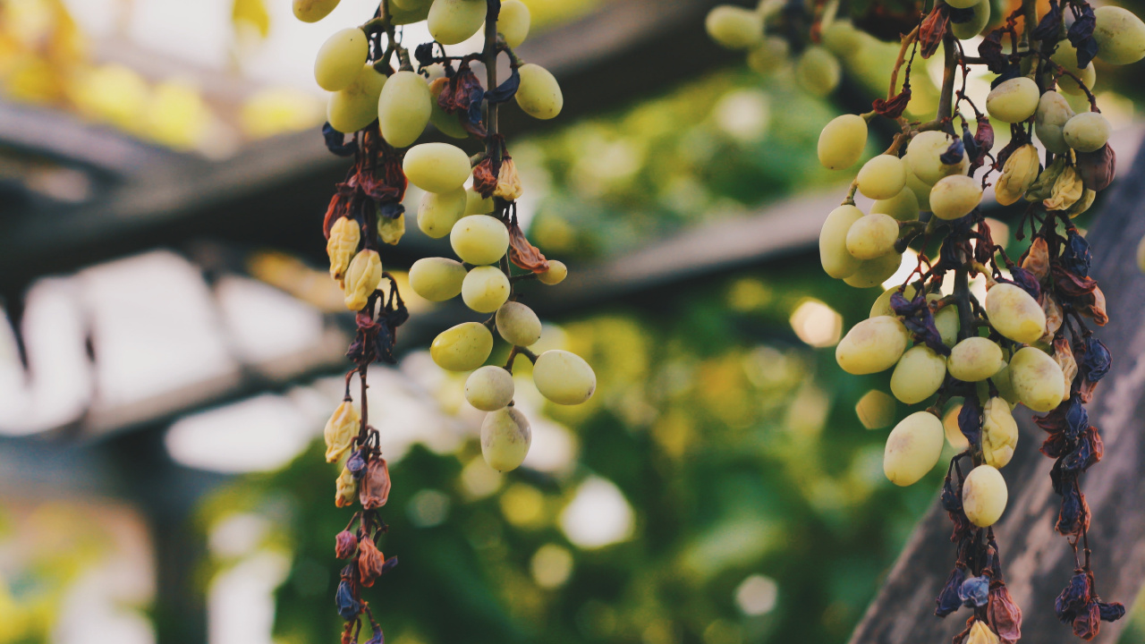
Query: From the camera, how far is the small unripe grape @ (912, 448)?
Result: roughly 342 millimeters
Query: What would the small unripe grape @ (912, 448) measure tip to tip?
Result: roughly 22 millimeters
Query: Planning a pinch grasp on the small unripe grape @ (912, 448): how wide is it?
Result: roughly 15 millimeters
